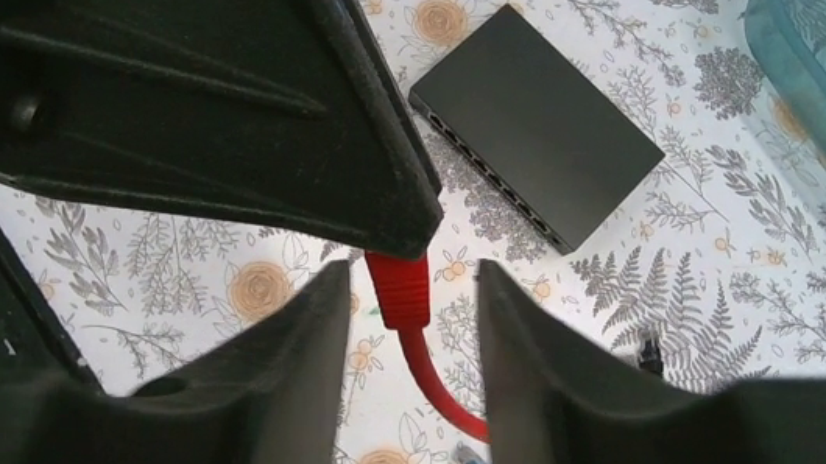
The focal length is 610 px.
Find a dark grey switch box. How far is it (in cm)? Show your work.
Location: (505, 97)
Edge pixels: (455, 48), (616, 206)
Size in pixels = √((616 − 455)² + (206 − 48)²) = 226 px
Real size ≈ 15.7 cm
Depth = focal length × real size / size in pixels = 610 × 15.7 / 226 = 42.4 cm
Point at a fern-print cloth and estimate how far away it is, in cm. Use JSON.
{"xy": [737, 251], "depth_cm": 44.5}
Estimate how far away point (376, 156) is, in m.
0.111
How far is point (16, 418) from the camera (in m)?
0.034
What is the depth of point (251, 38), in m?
0.098
